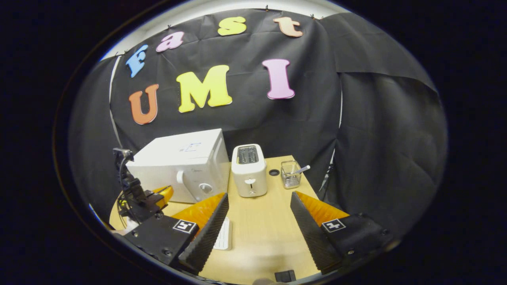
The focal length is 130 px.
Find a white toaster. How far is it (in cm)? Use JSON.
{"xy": [247, 160], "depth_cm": 47.4}
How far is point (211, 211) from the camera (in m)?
0.096
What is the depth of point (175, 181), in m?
0.360
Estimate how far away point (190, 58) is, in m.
0.552
